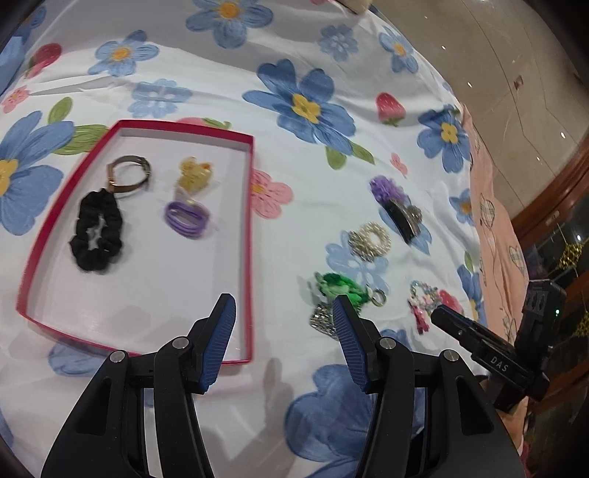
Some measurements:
Input: Identify the one closer to the camera: the flowered bedsheet @ (331, 154) or the black scrunchie @ (97, 232).
Output: The black scrunchie.
Input: Tell me if the purple clip @ (186, 219) is beyond 10 centimeters from the camera. Write 1 for yes and 0 for no.
Output: 1
Input: distance from camera to the red tray @ (249, 235) (centimeters)?
Output: 20.8 centimeters.
Input: Tell me the distance from the camera to point (255, 153). [centimeters]
Output: 31.5 centimeters.
Input: Compare point (391, 153) with point (110, 273): which one is closer to the camera?
Output: Point (110, 273).
Input: Distance from camera: which is greater, point (285, 102) or point (405, 318)?
Output: Point (285, 102).
